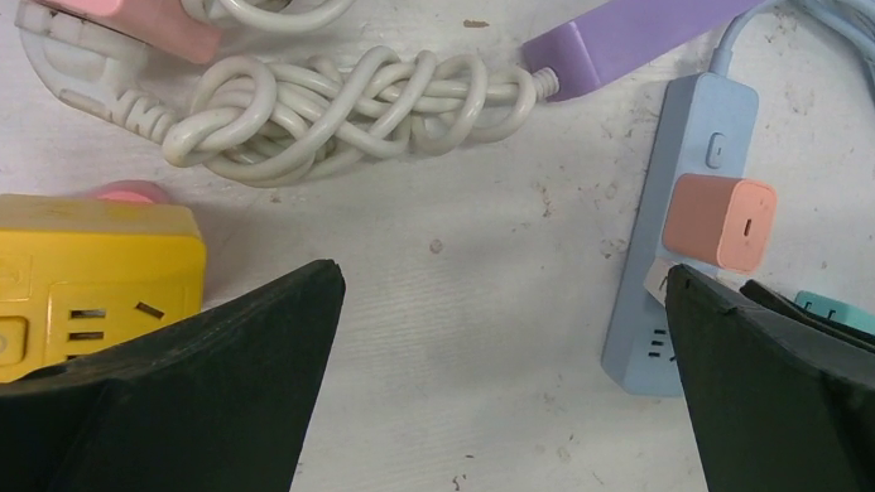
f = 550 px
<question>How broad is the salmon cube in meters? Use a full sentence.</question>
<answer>The true width of the salmon cube is 0.050 meters.</answer>
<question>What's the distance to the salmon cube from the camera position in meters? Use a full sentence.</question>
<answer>Judging by eye, the salmon cube is 0.244 meters from the camera.</answer>
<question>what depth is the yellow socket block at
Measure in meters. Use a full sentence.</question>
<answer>The yellow socket block is at a depth of 0.148 meters.</answer>
